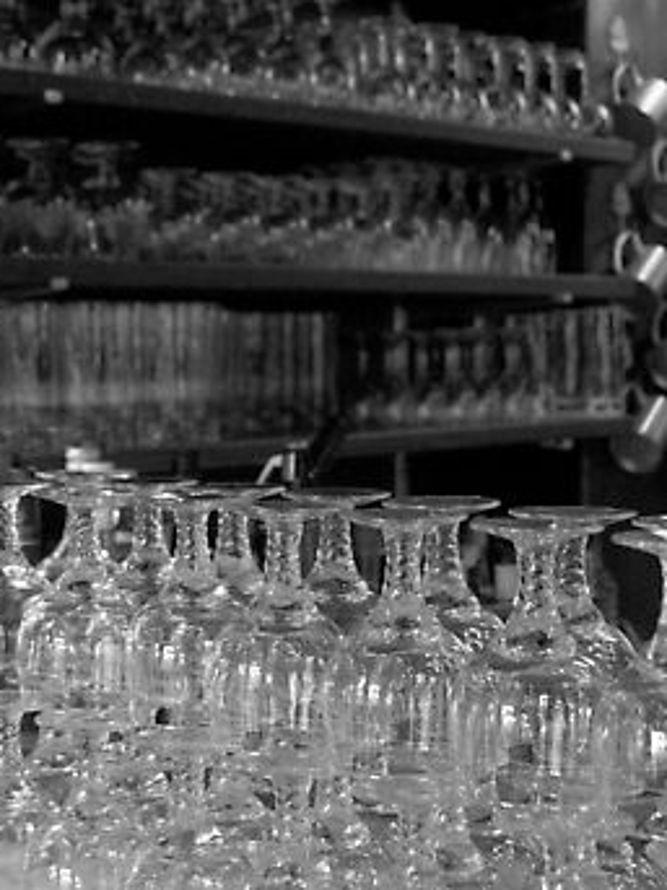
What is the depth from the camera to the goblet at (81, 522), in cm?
138.5
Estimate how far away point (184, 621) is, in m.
1.305
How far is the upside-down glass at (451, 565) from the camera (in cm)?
125.8
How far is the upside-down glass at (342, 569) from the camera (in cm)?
129.7
